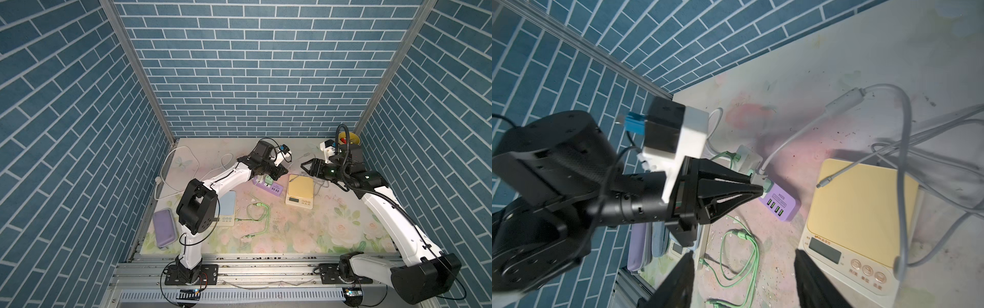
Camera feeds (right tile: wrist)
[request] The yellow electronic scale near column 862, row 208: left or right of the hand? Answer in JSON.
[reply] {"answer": "right"}
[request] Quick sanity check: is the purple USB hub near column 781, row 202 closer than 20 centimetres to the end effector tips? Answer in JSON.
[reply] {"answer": false}
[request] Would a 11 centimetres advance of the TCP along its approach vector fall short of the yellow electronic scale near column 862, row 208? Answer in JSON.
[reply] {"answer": true}
